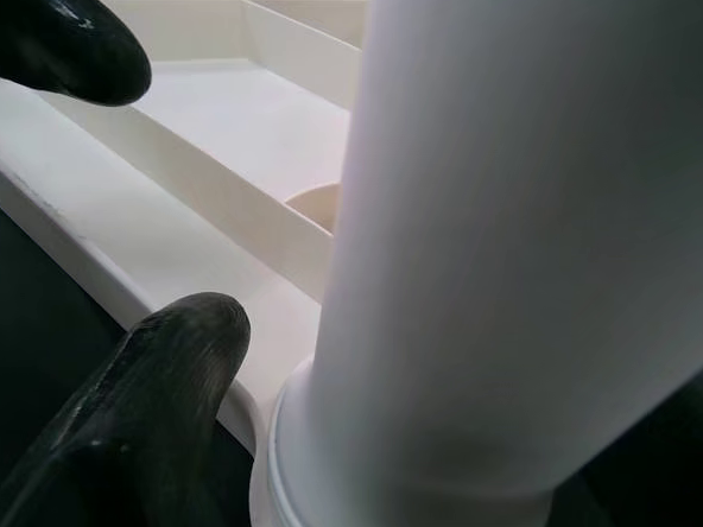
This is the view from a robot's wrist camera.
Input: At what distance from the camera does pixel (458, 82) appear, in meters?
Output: 0.05 m, roughly.
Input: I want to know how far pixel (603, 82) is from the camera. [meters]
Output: Close to 0.04 m.
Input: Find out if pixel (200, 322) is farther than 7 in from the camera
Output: no
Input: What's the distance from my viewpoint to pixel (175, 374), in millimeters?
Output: The camera is 65 mm from pixel (175, 374).
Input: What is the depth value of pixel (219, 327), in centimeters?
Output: The camera is 8 cm from pixel (219, 327).
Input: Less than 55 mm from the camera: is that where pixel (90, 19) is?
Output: no
